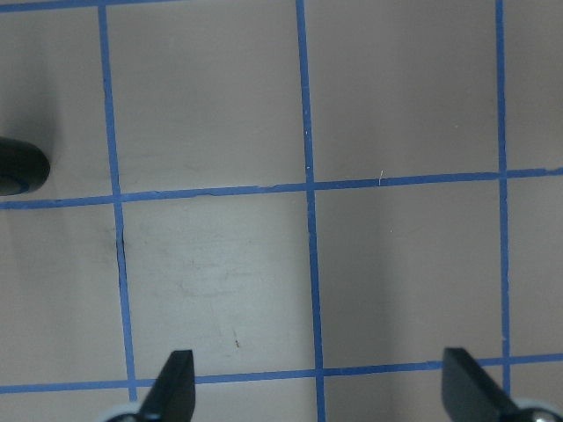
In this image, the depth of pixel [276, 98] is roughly 498 mm.
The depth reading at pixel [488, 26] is 493 mm.
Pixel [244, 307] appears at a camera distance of 514 mm.
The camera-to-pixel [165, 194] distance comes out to 504 mm.
